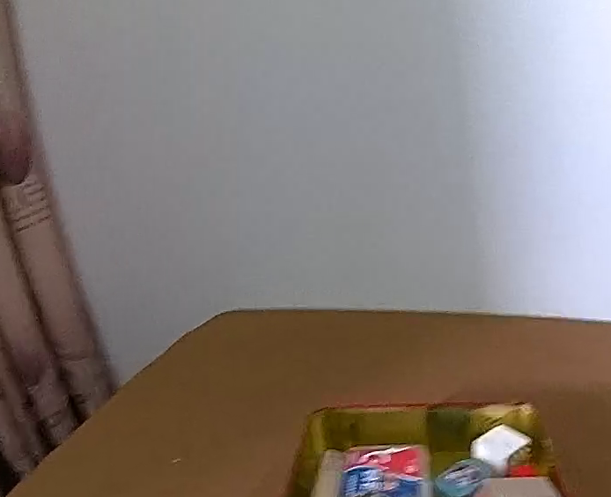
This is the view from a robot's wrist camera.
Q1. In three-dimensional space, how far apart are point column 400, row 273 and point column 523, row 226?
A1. 184 mm

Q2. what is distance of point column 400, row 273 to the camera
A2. 746 mm

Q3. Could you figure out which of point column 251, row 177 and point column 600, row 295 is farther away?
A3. point column 251, row 177

